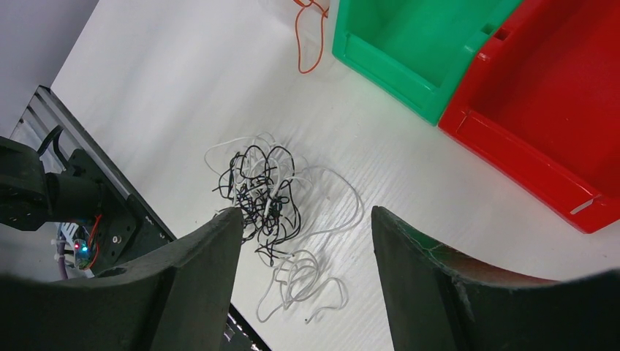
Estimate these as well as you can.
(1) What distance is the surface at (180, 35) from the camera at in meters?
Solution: 0.440 m or so.
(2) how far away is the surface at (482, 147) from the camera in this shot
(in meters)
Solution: Approximately 0.225 m.
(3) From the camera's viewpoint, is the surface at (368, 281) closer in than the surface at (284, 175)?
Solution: Yes
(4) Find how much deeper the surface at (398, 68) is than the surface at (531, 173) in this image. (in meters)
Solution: The surface at (398, 68) is farther by 0.044 m.
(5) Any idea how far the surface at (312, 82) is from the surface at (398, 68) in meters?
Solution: It comes to 0.109 m.
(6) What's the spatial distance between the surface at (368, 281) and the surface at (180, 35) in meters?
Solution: They're about 0.406 m apart.
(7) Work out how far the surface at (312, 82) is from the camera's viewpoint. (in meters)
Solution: 0.336 m.
